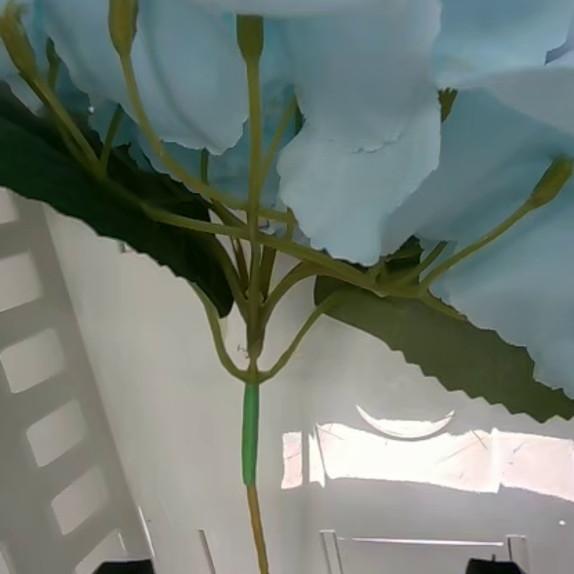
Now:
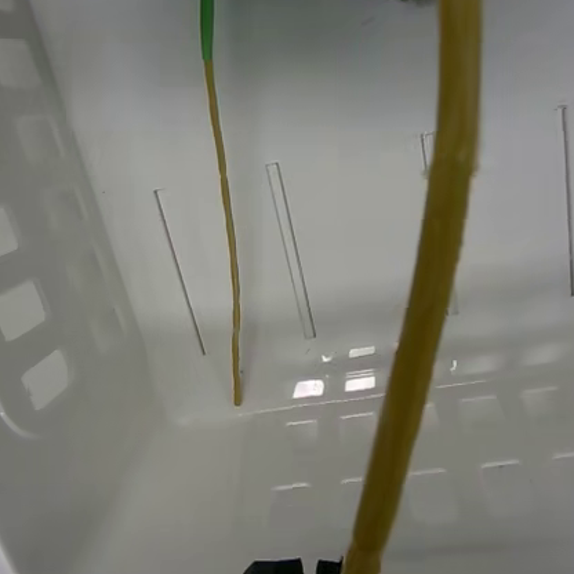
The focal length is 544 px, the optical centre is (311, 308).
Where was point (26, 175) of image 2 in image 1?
[59, 555]
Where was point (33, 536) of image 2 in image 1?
out of view
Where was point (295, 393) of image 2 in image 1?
out of view
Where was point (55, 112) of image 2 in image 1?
[103, 455]
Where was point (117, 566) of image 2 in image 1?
out of view
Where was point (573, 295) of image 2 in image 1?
out of view
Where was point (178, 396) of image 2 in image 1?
out of view
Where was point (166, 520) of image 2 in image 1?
out of view
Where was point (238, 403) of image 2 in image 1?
out of view
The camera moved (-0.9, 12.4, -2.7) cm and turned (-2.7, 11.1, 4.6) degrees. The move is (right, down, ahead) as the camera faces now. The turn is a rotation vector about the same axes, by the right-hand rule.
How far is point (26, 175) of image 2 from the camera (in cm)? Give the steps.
In image 1: (59, 555)
Lens distortion: small
Corrected for the turn = (59, 555) rotated by (2.7, -11.1, -4.6) degrees = (-53, 576)
Parallax in y = 576 - 175 = 401 px
Pixels from centre = 576 - 308 = 268 px
Depth = (focal length * move down - pixels from centre * move ahead) / parallax = (544 * 12.4 - 268 * (-2.7)) / 401 = (6745.6 - (-723.6)) / 401 = 7469.2 / 401 = 18.6 cm
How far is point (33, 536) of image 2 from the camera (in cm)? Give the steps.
In image 1: out of view, so can't triangulate
Depth by eye ~ 16.6 cm
